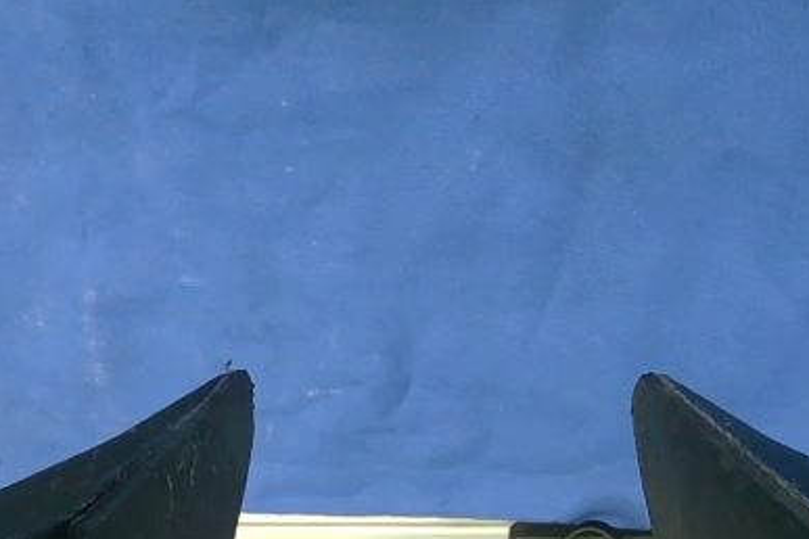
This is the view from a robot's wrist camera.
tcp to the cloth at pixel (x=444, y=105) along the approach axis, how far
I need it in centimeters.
10 cm
